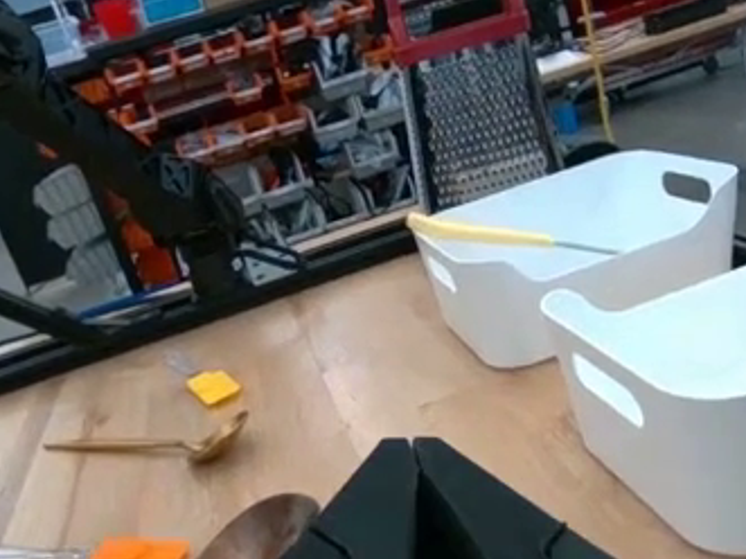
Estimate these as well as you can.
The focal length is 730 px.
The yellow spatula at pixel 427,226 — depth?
0.538 meters
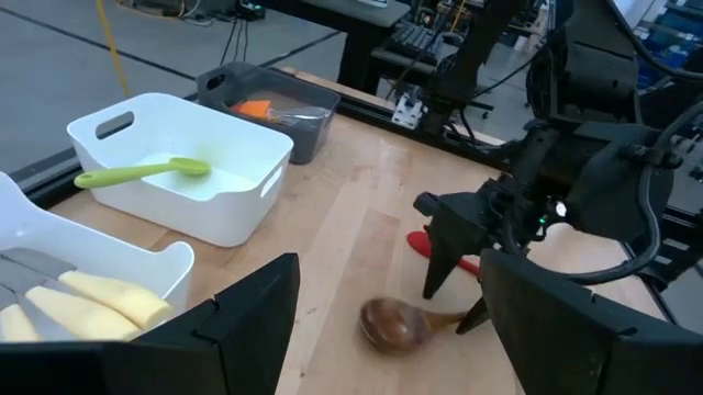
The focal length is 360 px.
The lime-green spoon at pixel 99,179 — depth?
0.285 meters
